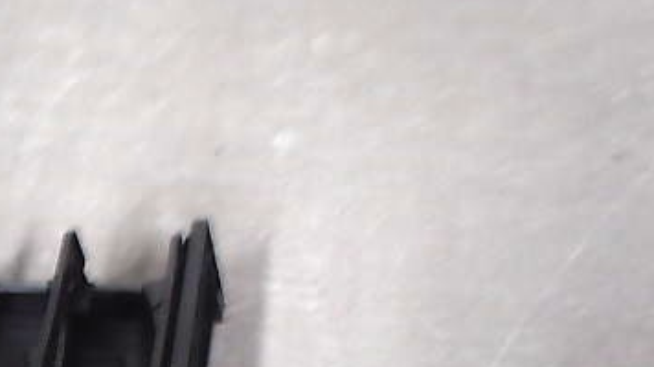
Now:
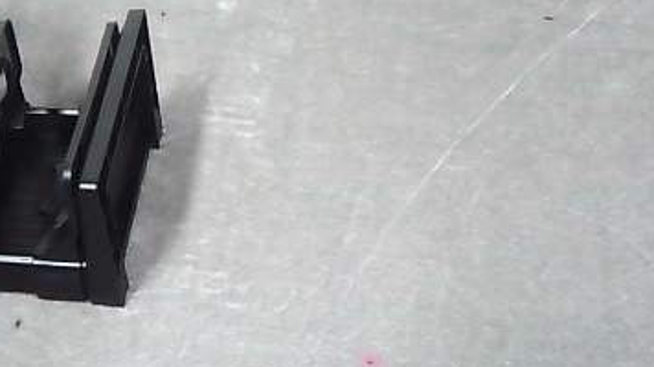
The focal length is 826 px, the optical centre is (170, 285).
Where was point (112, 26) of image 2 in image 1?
[177, 238]
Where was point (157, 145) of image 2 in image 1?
[219, 320]
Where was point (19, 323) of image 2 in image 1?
out of view
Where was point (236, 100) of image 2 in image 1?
[296, 262]
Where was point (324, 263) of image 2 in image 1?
out of view
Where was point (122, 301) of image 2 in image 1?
out of view
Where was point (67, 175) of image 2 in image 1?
out of view
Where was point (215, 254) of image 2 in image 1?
out of view
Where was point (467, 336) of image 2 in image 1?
out of view
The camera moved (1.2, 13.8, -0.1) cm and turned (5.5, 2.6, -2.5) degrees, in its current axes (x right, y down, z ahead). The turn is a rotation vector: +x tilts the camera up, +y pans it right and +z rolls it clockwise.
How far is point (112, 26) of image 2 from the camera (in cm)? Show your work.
Match in image 1: (177, 238)
Lens distortion: small
With the camera's turn undone = (177, 238) rotated by (-5.5, -2.6, 2.5) degrees = (140, 317)
Parallax in y = 317 − 26 = 291 px
Pixels from centre = 317 − 285 = 32 px
Depth = (focal length × move down − pixels from centre × move ahead) ÷ parallax = (826 × 13.8 − 32 × (-0.1)) ÷ 291 = (11398.8 − (-3.2)) ÷ 291 = 11402 ÷ 291 = 39.2 cm
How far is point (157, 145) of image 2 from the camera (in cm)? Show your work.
Match in image 1: (219, 320)
Lens distortion: small
With the camera's turn undone = (219, 320) rotated by (-5.5, -2.6, 2.5) degrees = (178, 401)
Parallax in y = 401 − 145 = 256 px
Pixels from centre = 401 − 285 = 116 px
Depth = (focal length × move down − pixels from centre × move ahead) ÷ parallax = (826 × 13.8 − 116 × (-0.1)) ÷ 256 = (11398.8 − (-11.6)) ÷ 256 = 11410.4 ÷ 256 = 44.6 cm
